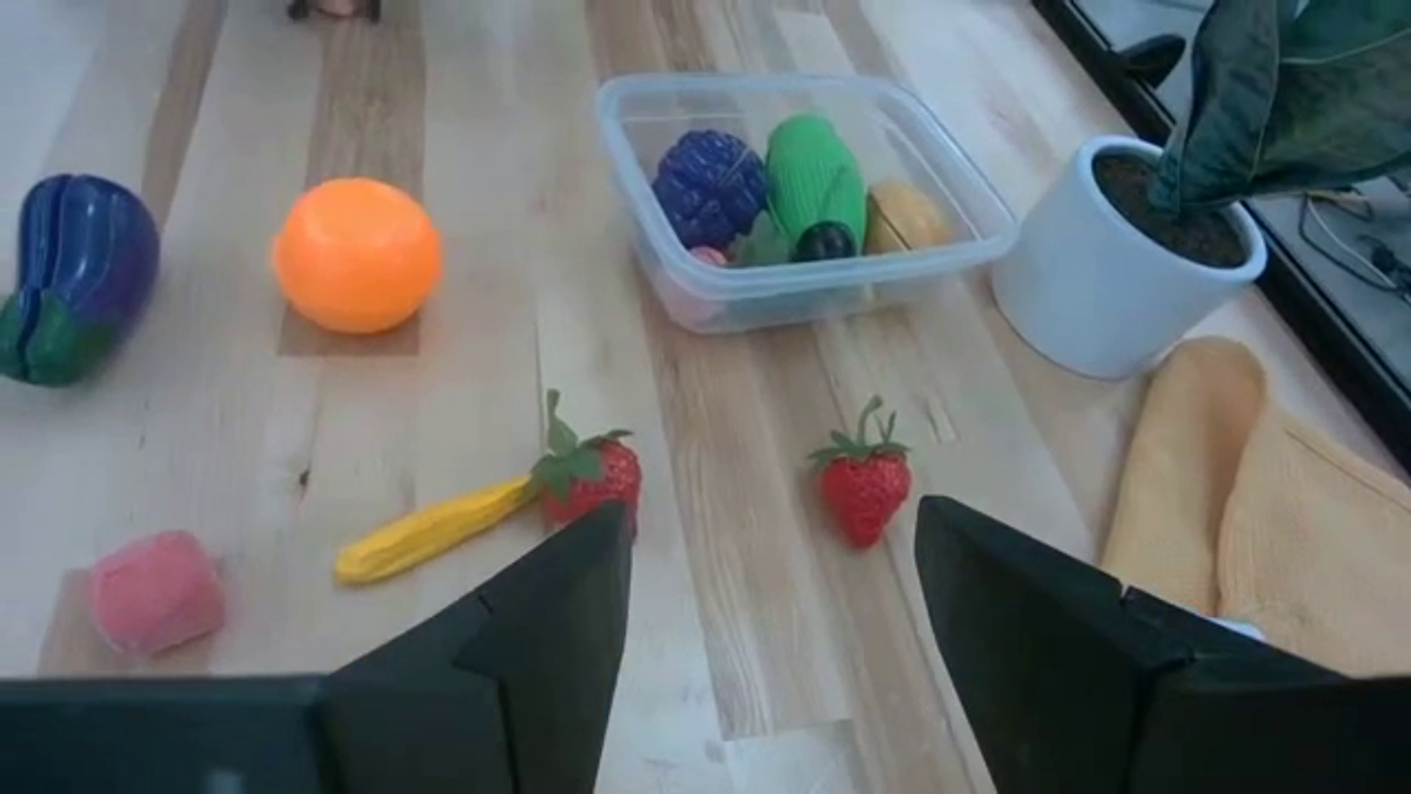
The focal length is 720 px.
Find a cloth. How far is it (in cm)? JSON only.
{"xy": [1262, 519], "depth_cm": 30.4}
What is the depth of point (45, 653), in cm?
18.4
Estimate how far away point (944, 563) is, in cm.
9.5
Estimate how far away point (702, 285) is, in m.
0.25
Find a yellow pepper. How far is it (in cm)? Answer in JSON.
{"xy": [424, 532], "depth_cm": 21.9}
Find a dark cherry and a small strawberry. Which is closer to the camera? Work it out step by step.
Dark cherry: at (825, 243), depth ~ 29.0 cm
Small strawberry: at (585, 473), depth ~ 22.2 cm
Compare the depths: 22.2 < 29.0
Answer: small strawberry
